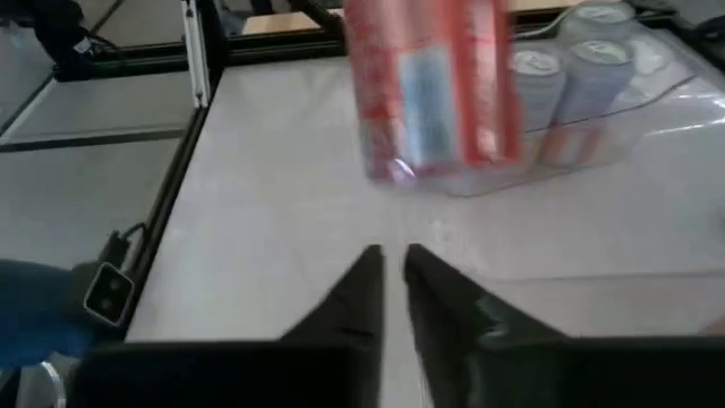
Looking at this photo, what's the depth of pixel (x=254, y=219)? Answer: ~40.5 cm
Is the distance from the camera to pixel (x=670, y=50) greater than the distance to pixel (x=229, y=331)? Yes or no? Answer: yes
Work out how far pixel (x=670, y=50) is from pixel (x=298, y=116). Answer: ~58.2 cm
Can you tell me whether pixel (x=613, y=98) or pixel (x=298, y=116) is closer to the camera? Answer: pixel (x=613, y=98)
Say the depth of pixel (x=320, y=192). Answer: ~42.4 cm
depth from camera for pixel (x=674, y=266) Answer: ~33.3 cm
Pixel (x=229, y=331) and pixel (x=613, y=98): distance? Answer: ~42.2 cm
